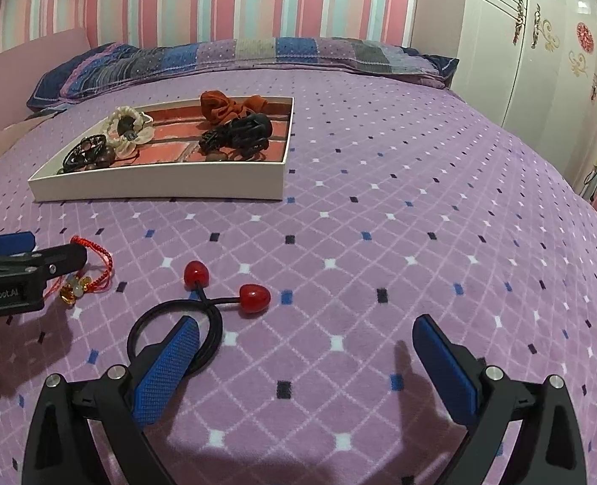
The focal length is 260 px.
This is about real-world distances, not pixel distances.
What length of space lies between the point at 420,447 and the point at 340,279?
10.4 centimetres

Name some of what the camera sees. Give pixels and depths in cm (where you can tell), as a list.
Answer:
- purple patterned bedspread (388,238): 18.0 cm
- white wardrobe (528,52)
- bracelet (100,259)

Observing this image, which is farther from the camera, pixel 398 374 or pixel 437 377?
pixel 398 374

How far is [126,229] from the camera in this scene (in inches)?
6.98

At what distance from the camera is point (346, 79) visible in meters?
0.713

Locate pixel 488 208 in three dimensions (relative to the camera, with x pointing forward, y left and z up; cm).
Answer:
(22.4, -20.2, 3.6)

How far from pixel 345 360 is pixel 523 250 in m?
0.204

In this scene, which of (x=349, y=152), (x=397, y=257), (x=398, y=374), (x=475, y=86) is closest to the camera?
(x=398, y=374)

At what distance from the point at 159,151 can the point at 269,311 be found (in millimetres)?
267

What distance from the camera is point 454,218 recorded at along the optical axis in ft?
0.672

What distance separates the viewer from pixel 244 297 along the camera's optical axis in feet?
0.421

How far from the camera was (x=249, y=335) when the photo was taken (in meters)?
0.124

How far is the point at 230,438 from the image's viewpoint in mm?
85

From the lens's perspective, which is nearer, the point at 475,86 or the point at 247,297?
the point at 247,297

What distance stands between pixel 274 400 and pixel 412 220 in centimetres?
16.7

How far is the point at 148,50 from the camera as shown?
1.008 meters

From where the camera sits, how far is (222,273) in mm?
155

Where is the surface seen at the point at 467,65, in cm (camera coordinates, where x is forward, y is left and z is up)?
(81.8, -78.2, 83.0)
